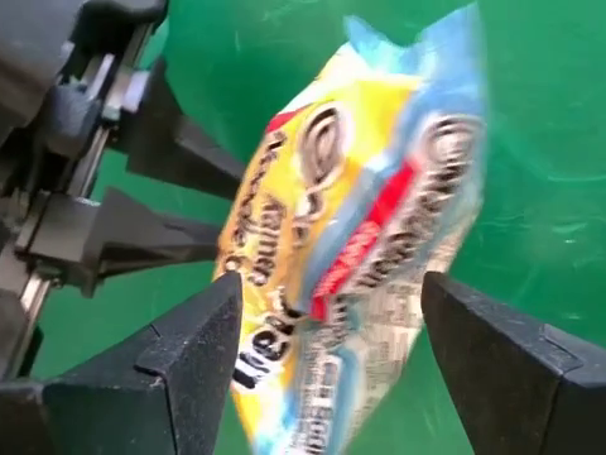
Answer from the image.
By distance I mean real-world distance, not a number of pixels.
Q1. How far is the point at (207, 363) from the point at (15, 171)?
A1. about 11.6 centimeters

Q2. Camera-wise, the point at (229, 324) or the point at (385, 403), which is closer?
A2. the point at (229, 324)

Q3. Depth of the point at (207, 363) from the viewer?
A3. about 7.6 centimeters

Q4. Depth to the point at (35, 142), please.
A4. about 14.3 centimeters

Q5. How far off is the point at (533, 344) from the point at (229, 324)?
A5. about 5.9 centimeters

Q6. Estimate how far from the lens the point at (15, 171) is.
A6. about 14.3 centimeters

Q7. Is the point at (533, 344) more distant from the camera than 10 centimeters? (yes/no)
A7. no

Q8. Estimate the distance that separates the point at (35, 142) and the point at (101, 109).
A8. about 2.9 centimeters

